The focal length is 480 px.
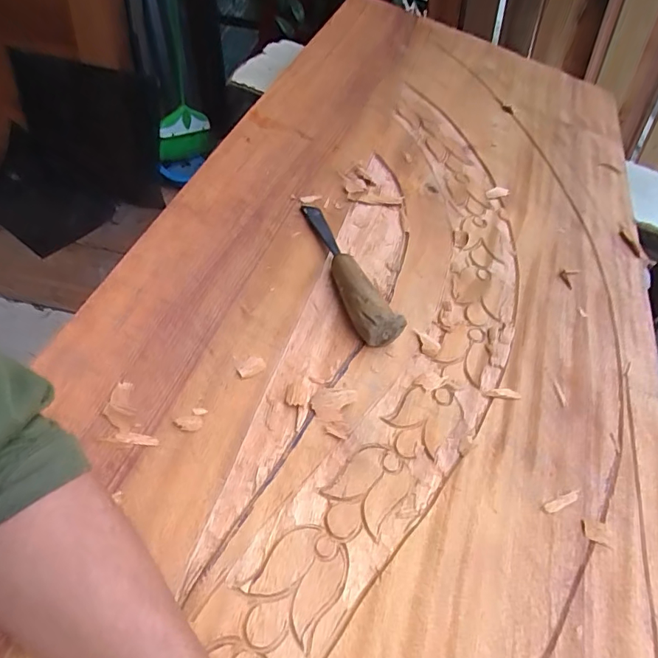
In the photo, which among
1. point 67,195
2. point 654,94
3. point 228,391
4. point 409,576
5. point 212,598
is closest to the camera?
point 212,598

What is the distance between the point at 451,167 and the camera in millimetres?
698

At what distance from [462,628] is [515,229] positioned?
48.7 cm

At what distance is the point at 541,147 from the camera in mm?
788

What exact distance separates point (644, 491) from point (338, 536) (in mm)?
306

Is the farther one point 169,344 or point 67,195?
point 67,195

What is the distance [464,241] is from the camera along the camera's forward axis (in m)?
0.612

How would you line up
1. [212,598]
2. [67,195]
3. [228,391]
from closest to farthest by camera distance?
[212,598] < [228,391] < [67,195]

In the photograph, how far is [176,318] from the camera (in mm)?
448

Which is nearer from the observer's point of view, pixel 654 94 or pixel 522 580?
pixel 522 580

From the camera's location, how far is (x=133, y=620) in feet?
0.851

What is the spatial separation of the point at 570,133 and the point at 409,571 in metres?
0.799

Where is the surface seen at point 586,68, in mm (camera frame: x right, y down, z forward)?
(831, -838, 1551)

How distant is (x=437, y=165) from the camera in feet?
2.293

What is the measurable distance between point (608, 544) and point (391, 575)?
0.664 ft

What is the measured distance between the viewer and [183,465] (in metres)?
0.378

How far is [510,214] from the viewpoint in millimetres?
663

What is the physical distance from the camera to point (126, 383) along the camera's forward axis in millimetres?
404

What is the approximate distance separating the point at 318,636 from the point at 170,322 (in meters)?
0.282

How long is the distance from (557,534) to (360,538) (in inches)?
6.93

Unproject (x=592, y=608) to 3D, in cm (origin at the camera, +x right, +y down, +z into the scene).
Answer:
(21.1, 22.3, 38.4)

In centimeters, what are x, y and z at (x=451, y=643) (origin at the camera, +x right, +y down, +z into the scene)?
(8.8, 22.7, 34.7)

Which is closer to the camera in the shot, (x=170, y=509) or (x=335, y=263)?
(x=170, y=509)
